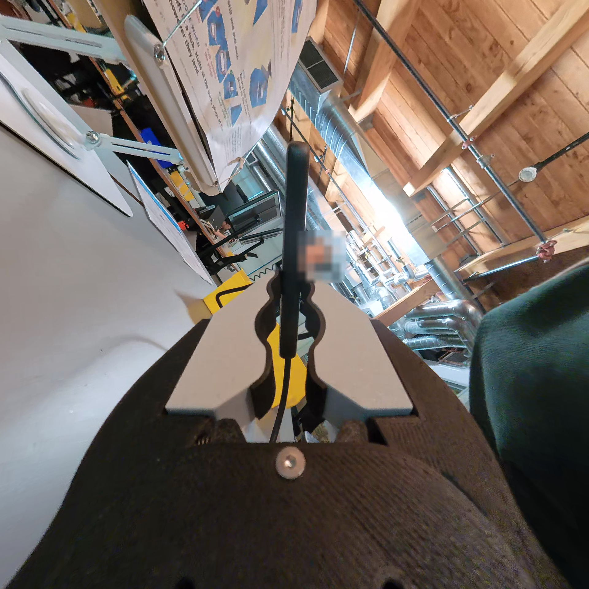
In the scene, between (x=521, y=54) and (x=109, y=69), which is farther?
(x=109, y=69)

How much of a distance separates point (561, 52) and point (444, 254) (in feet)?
6.710

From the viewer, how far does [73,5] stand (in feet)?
8.893

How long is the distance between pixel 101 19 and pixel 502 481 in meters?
5.031

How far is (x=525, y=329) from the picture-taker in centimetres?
24.2

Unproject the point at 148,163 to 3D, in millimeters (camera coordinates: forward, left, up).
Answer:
(2168, 1283, 1148)

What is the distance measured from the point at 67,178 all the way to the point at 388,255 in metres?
4.676

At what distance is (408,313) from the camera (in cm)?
349.8

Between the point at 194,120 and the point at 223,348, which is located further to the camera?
the point at 194,120

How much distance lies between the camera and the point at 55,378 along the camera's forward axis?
0.385 feet

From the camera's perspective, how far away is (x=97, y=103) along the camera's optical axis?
3.473m

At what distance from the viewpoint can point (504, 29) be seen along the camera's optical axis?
1.877 metres

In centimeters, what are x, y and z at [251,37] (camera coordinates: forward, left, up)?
(30.1, 5.3, 31.3)

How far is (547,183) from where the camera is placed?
2.164 m

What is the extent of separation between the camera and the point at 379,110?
10.714 ft

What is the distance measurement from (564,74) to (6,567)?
10.052ft

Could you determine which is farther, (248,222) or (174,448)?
(248,222)

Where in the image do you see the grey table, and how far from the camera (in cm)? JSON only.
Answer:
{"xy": [79, 303], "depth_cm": 16.3}

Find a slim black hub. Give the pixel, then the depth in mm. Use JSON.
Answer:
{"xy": [295, 222], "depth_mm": 123}
